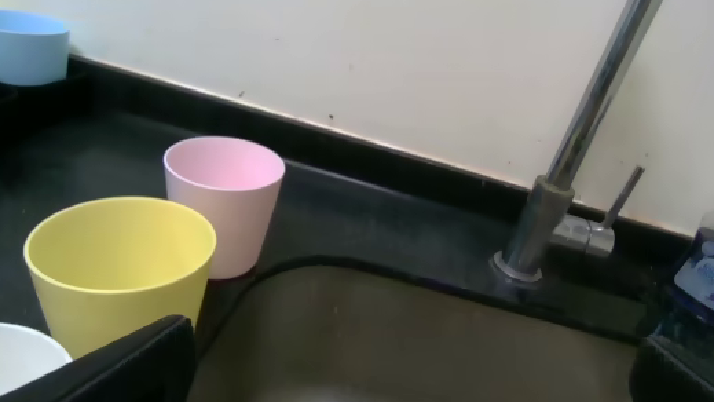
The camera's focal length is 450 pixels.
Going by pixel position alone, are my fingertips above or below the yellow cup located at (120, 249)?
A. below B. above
A
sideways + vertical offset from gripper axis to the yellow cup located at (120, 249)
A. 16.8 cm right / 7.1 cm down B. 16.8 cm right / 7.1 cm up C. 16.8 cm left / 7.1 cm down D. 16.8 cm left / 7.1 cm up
C
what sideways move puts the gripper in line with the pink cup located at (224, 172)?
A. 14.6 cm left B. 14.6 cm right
A
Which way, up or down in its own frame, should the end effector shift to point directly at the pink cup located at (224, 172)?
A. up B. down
B
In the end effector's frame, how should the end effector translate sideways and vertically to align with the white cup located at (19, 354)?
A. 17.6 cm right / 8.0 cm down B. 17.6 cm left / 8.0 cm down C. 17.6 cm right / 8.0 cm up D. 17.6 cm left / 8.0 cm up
B
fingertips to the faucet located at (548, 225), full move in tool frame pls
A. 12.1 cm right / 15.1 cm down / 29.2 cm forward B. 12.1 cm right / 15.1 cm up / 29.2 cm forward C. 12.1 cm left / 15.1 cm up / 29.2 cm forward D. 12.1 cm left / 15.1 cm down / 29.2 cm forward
A
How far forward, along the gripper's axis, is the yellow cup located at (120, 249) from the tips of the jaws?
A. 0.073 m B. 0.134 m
B
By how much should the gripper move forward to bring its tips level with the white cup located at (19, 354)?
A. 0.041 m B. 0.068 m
B
